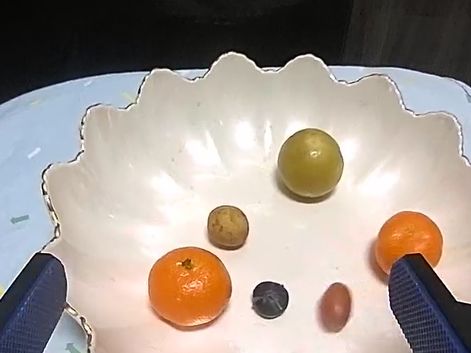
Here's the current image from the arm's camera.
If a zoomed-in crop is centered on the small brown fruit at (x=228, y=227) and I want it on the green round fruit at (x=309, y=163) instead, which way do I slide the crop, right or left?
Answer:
Right.
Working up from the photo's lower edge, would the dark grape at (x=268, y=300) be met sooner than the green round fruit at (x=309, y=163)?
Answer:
Yes.
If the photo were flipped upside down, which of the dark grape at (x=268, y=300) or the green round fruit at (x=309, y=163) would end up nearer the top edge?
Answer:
The dark grape.
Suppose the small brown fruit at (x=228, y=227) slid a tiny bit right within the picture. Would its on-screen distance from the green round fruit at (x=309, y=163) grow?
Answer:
No.
